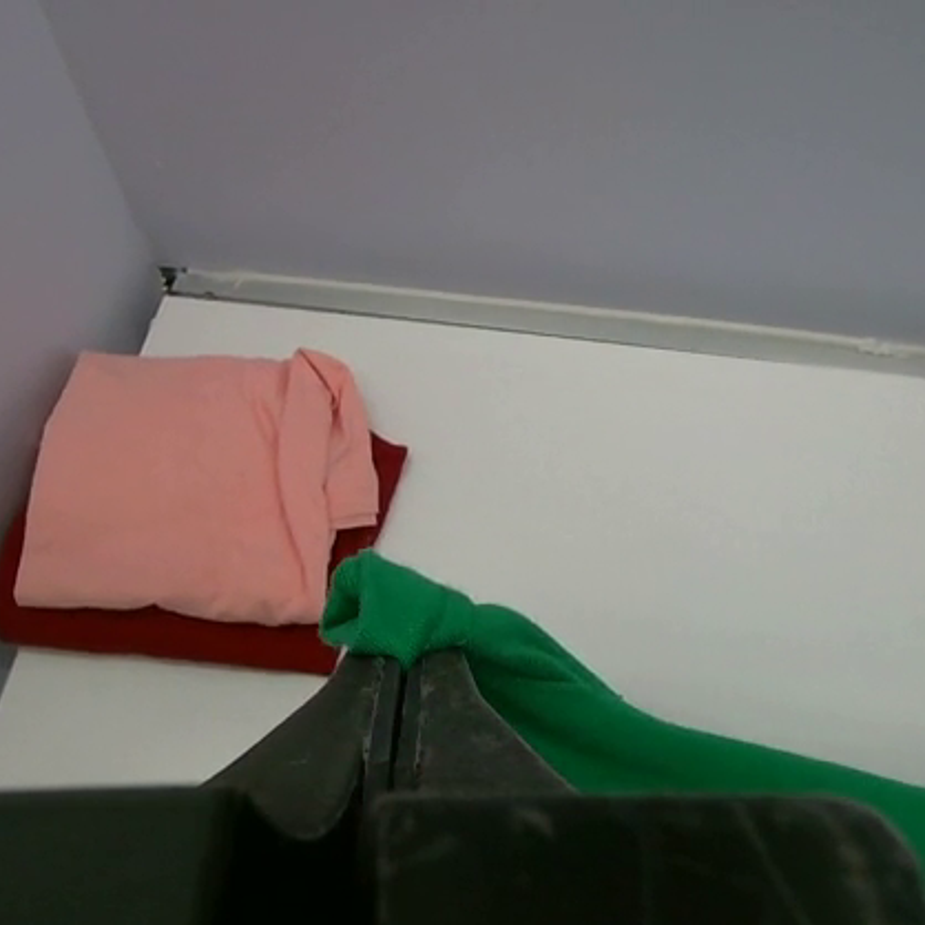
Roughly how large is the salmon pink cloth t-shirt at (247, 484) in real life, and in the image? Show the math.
Physical size ≈ 23.3 cm
Endpoints: (36, 468), (378, 494)
Size in the image = √((378 - 36)² + (494 - 468)²) = 343 px
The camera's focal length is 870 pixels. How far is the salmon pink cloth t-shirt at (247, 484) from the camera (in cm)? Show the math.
Depth = focal length · physical size / size in the image = 870 · 23.3 / 343 = 59.1 cm
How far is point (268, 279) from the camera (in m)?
0.76
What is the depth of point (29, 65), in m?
0.57
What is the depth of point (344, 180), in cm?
66.1
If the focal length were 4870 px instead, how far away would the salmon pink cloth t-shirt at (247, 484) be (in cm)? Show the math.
Depth = focal length · physical size / size in the image = 4870 · 23.3 / 343 = 330.8 cm
